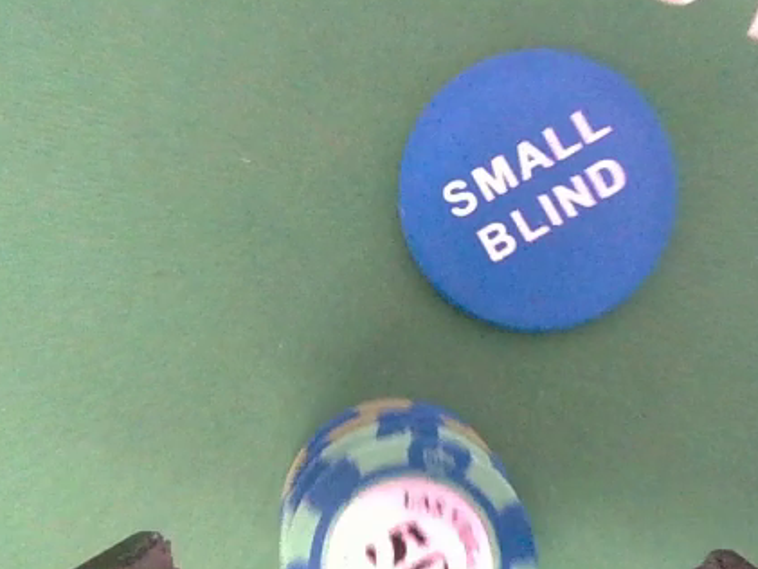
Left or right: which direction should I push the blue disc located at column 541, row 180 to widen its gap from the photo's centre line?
right
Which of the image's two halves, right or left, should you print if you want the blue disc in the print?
right
